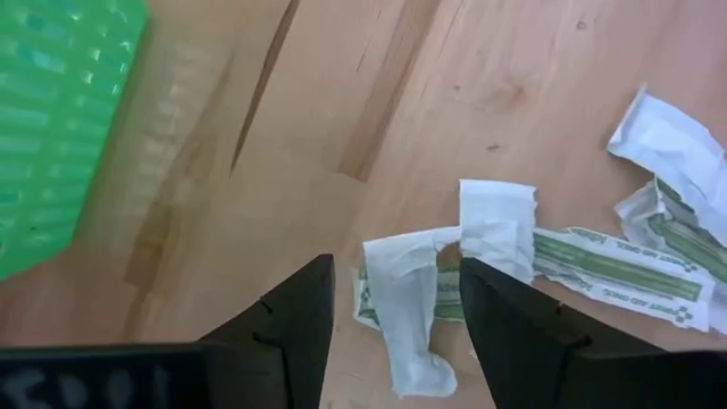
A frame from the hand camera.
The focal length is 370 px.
How far laterally do the gripper fingers have to travel to be aligned with the white packet at column 498, row 203, in millimeters? -> For the white packet at column 498, row 203: 32 mm to the right.
How far ahead of the fingertips is the white packet at column 498, row 203, measured along the gripper's pointing direction, in millimeters? -> About 16 mm, forward only.
